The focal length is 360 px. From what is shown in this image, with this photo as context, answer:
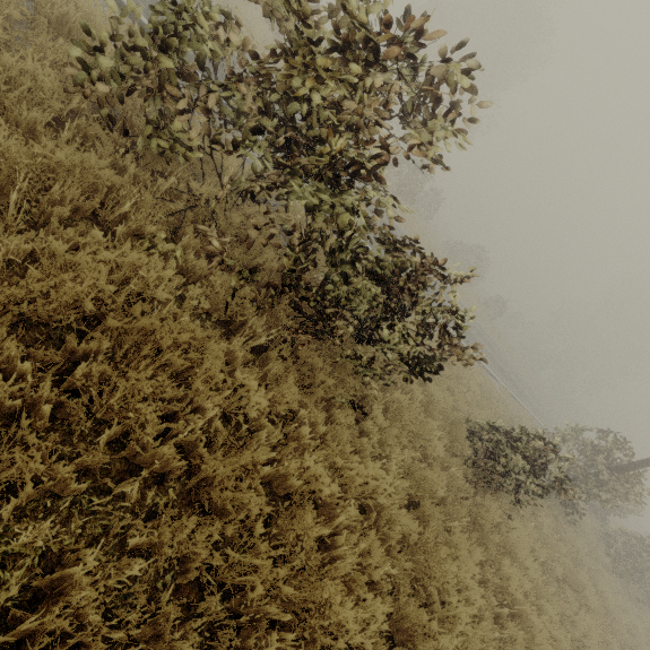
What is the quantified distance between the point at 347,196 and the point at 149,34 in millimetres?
2419

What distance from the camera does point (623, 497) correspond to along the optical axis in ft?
42.6

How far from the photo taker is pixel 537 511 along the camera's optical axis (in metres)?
10.6

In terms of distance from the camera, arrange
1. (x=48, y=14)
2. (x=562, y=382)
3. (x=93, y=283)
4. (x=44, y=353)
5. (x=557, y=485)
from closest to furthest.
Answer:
1. (x=44, y=353)
2. (x=93, y=283)
3. (x=48, y=14)
4. (x=557, y=485)
5. (x=562, y=382)

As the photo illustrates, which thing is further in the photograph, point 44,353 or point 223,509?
point 223,509

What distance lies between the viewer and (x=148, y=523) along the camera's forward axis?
104 inches

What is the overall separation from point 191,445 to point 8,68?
3932mm

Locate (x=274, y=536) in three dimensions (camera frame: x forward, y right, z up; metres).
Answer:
(3.34, -0.48, -1.98)

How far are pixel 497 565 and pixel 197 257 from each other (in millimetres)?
7144

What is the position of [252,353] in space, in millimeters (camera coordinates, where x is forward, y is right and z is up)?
(4702, -947, -369)

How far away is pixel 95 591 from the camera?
1895mm

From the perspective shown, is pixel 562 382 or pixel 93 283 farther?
pixel 562 382

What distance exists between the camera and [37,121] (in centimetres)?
346

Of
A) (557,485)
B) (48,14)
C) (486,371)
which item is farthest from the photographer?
(486,371)

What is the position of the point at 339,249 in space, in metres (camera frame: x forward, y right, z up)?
(3.79, 0.15, 0.79)

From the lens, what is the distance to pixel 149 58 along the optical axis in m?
3.61

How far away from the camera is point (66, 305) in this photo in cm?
274

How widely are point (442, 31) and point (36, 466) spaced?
422 centimetres

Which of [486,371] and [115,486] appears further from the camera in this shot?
[486,371]

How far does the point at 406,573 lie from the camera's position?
4502 millimetres
